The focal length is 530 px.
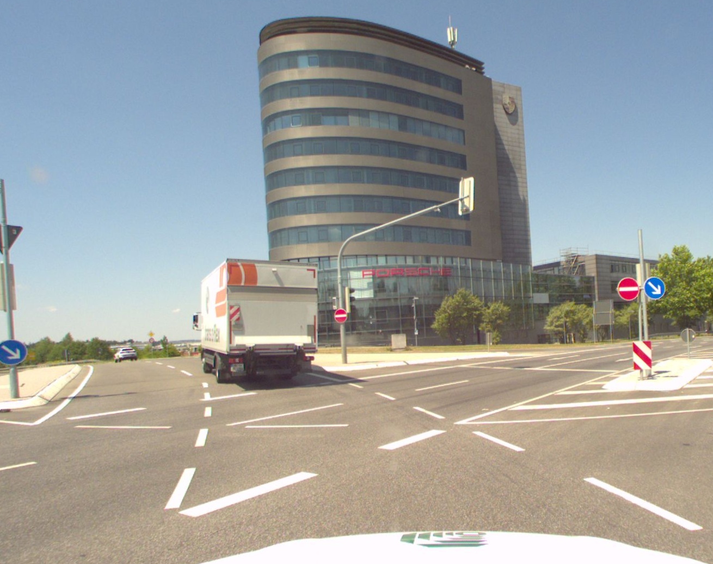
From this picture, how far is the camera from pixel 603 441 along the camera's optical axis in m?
6.68

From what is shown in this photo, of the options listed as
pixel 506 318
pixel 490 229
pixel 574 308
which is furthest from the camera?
pixel 490 229

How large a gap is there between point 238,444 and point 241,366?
708 centimetres

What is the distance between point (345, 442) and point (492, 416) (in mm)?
3171

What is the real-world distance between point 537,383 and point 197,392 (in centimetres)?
971

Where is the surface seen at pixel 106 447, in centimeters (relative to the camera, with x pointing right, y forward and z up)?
(-352, 810, -238)

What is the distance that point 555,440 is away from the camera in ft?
22.6

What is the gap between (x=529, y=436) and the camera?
287 inches

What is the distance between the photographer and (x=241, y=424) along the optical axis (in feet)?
32.4

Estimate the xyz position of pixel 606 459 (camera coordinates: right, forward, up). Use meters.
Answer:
(3.00, 5.78, -2.07)

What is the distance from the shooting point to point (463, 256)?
236ft

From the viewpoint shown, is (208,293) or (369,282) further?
(369,282)

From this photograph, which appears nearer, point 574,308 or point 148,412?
point 148,412

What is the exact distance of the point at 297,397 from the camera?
1329 cm

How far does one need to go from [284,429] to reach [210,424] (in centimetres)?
156

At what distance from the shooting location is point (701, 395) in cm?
1067

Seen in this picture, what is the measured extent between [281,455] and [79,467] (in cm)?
242

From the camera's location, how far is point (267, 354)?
588 inches

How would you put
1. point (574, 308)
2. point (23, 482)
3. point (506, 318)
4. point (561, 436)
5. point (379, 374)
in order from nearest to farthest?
point (23, 482) → point (561, 436) → point (379, 374) → point (506, 318) → point (574, 308)

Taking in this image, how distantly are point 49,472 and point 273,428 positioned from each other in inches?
129

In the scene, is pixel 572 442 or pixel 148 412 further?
pixel 148 412

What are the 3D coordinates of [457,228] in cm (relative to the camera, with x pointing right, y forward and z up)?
(1427, 7205, 717)

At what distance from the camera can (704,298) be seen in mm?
70864
